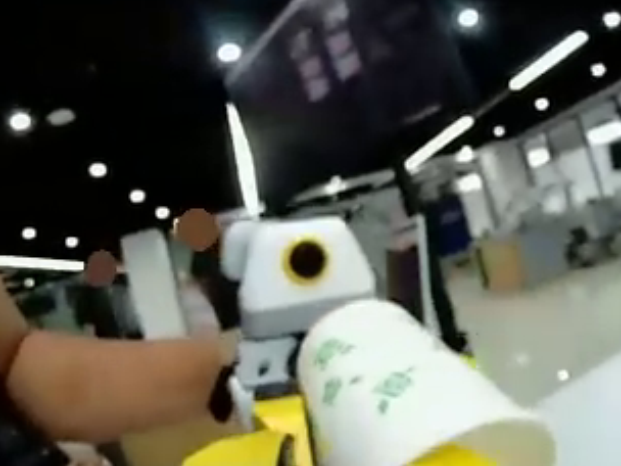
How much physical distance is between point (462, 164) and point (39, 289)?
6.611m

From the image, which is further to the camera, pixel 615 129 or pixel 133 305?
pixel 133 305

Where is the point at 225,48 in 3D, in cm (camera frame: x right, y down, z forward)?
(-64.8, -139.1, 301.4)

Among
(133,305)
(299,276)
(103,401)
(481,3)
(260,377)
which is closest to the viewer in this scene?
(260,377)

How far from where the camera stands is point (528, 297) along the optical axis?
179.85 inches

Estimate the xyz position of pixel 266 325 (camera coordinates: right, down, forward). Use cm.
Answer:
(-2.5, 5.2, 23.7)

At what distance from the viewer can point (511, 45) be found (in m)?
3.868

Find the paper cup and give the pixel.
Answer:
(415, 411)

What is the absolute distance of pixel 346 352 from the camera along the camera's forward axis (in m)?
0.140

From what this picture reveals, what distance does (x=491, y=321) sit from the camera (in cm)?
419.5

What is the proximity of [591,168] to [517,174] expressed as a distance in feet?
3.476

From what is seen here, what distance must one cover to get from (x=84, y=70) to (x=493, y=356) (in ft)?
12.625

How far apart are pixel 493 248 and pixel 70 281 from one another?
612.3cm

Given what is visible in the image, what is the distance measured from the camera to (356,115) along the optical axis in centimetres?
70.6

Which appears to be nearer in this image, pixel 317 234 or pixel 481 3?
pixel 317 234

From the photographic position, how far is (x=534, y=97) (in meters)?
5.328

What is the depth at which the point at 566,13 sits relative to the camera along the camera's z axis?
130.29 inches

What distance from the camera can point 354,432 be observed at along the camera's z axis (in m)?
0.110
